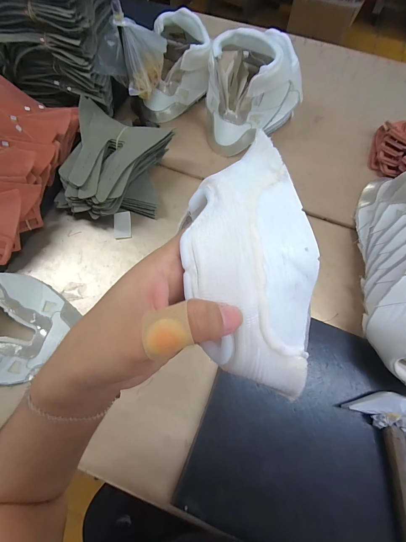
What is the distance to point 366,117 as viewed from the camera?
0.624 meters

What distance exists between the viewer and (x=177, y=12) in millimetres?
533

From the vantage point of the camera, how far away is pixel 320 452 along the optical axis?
37.6 cm

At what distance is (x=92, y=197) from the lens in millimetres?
457

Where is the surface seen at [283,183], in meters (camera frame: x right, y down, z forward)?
(0.052, -0.056, 0.175)

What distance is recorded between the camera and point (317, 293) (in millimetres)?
480

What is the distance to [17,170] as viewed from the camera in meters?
0.428

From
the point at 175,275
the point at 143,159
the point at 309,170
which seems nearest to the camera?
the point at 175,275

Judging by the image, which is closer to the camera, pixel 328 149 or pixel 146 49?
pixel 146 49

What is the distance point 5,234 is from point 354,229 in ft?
1.999

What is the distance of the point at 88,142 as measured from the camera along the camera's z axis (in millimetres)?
480

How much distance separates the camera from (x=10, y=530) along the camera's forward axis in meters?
0.201

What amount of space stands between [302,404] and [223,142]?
49.9 cm

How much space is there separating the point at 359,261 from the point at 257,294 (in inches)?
16.90

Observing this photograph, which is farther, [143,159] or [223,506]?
[143,159]

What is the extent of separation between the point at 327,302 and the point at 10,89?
67.7 cm

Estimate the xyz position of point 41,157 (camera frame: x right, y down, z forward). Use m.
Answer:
(-0.268, -0.189, 0.450)

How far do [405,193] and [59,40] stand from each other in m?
0.620

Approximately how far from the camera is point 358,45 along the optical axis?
1755mm

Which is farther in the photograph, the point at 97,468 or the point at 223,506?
the point at 97,468

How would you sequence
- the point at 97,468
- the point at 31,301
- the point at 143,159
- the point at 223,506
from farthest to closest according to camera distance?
the point at 143,159, the point at 31,301, the point at 97,468, the point at 223,506

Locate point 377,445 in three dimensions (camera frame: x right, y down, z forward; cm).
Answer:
(24.1, 24.0, 37.5)

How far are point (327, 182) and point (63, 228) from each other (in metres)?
0.528
